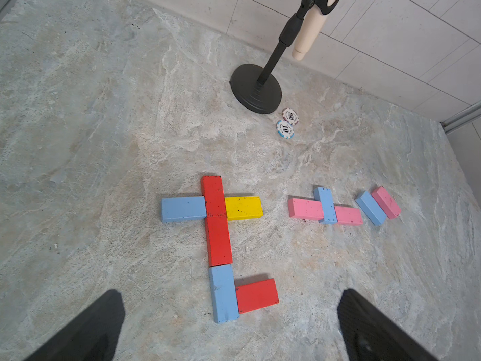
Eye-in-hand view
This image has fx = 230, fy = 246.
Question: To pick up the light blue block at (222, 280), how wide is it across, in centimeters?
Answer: 3.1 centimeters

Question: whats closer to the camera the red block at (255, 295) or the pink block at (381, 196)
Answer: the red block

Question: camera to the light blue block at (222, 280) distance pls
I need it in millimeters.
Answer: 289 millimeters

